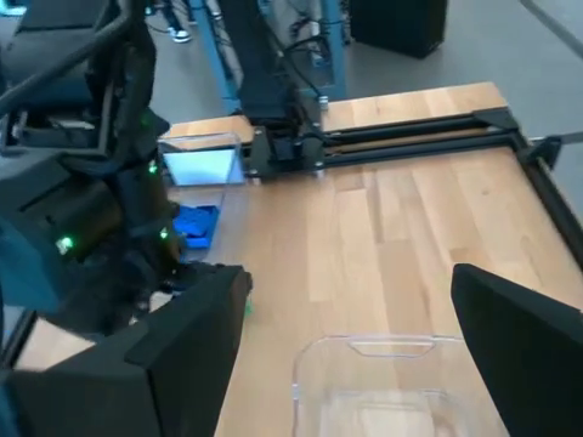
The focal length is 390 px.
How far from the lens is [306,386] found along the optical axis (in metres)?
0.43

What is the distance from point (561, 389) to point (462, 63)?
2629mm

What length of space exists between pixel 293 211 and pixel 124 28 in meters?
0.39

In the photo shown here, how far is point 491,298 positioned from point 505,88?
241.4cm

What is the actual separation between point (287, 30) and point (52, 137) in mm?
2463

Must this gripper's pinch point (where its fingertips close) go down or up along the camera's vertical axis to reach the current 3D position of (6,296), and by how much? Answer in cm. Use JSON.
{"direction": "down", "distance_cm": 3.2}

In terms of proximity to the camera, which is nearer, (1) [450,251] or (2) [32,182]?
(2) [32,182]

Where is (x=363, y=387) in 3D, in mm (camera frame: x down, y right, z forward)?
(181, 78, 415)

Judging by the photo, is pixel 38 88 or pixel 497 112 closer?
pixel 38 88

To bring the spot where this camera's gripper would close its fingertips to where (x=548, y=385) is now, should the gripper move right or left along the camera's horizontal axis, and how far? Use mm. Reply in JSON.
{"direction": "right", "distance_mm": 28}

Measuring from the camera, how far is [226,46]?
196.3 cm

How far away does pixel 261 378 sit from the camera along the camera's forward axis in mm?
442

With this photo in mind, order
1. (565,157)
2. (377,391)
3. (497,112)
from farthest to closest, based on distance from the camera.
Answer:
1. (565,157)
2. (497,112)
3. (377,391)

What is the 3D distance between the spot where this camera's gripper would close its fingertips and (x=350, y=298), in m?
0.39

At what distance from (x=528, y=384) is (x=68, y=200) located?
0.803 ft

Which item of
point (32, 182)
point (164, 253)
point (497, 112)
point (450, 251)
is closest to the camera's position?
point (32, 182)

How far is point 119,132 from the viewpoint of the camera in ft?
0.81

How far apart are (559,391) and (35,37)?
30.1 centimetres

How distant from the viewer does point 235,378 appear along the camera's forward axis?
17.64 inches

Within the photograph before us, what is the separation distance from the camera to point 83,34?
0.779 feet

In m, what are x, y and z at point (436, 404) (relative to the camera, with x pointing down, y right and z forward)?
(0.190, 0.148, 0.391)

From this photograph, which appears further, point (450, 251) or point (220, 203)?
point (220, 203)

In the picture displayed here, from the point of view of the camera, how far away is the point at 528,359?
0.07 meters

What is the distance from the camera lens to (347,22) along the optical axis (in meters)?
2.54

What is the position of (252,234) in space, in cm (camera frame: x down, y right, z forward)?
(2.4, -5.7, 58.4)

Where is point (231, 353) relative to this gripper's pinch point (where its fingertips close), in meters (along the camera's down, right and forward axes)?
(0.014, -0.032, -0.015)

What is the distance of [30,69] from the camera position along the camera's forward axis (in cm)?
23.5
